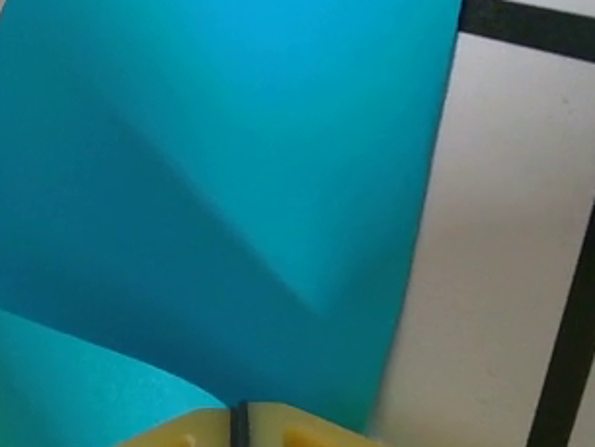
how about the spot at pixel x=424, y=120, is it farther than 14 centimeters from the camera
no
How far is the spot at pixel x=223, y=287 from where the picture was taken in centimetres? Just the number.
11.5
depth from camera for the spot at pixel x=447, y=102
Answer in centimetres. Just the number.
8.3
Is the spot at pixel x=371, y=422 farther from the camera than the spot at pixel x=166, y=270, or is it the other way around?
spot at pixel x=166, y=270
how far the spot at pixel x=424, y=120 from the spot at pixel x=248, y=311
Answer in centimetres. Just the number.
4.1
